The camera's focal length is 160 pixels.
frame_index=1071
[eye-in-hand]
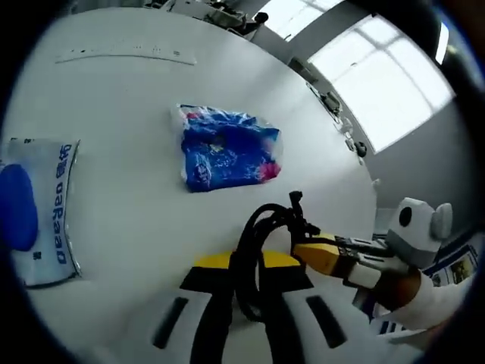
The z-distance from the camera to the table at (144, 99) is 14cm.
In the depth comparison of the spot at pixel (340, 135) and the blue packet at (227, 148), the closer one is the blue packet at (227, 148).
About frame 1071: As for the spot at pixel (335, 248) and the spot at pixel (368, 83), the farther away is the spot at pixel (368, 83).
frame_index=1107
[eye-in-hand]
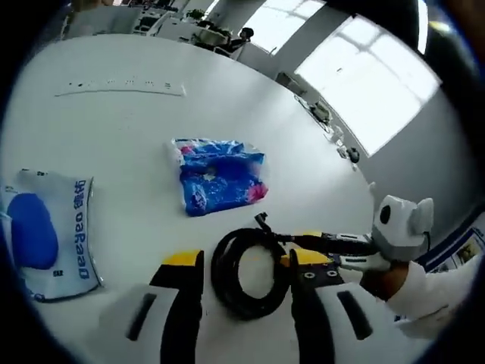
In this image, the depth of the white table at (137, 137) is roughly 17cm.
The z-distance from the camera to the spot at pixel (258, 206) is 23cm.
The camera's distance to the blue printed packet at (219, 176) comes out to 21cm.
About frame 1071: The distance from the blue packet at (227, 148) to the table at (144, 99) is 12cm.
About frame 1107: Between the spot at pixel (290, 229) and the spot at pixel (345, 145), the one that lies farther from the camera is the spot at pixel (345, 145).
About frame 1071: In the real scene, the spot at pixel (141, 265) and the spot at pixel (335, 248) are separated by 17cm, point to point.
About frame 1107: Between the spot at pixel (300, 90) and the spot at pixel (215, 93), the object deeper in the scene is the spot at pixel (300, 90).
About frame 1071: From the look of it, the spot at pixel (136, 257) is 9cm from the camera.
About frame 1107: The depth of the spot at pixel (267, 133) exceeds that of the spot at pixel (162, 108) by 17cm.
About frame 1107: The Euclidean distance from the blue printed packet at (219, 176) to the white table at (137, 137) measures 13cm.
